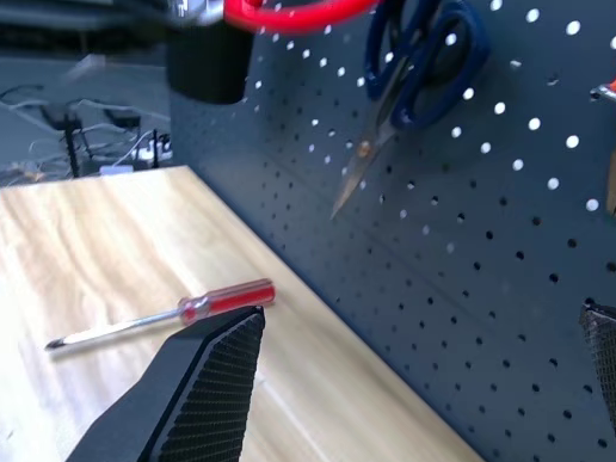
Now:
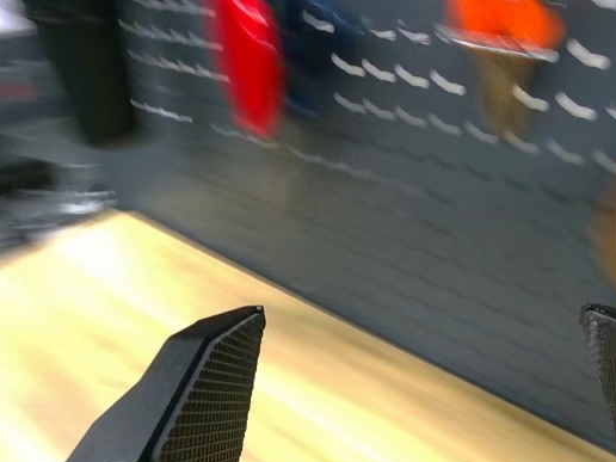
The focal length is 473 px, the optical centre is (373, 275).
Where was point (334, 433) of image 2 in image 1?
[319, 457]
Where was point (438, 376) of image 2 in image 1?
[444, 433]
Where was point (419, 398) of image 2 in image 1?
[418, 449]
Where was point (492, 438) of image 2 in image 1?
out of view
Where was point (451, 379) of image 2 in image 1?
[457, 441]
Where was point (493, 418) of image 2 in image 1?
out of view
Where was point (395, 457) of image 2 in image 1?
out of view
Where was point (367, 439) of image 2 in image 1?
out of view
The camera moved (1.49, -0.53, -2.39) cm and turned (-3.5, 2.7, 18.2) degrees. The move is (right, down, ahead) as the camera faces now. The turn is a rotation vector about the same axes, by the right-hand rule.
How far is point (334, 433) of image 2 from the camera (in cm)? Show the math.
In image 1: (319, 457)
Lens distortion: small
Without the rotation = (319, 457) rotated by (3.5, -2.7, -18.2) degrees = (352, 437)
Disparity in x = 352 − 334 = 18 px
Pixels from centre = 352 − 373 = -21 px
Depth = (focal length × move right − pixels from centre × move ahead) / disparity = (473 × 1.49 − (-21) × (-2.39)) / 18 = (704.77 − 50.19) / 18 = 654.58 / 18 = 36.4 cm
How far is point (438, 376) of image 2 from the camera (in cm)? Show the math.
In image 1: (444, 433)
Lens distortion: small
Without the rotation = (444, 433) rotated by (3.5, -2.7, -18.2) degrees = (461, 375)
Disparity in x = 461 − 438 = 23 px
Pixels from centre = 461 − 373 = 88 px
Depth = (focal length × move right − pixels from centre × move ahead) / disparity = (473 × 1.49 − 88 × (-2.39)) / 23 = (704.77 − (-210.32)) / 23 = 915.09 / 23 = 39.8 cm
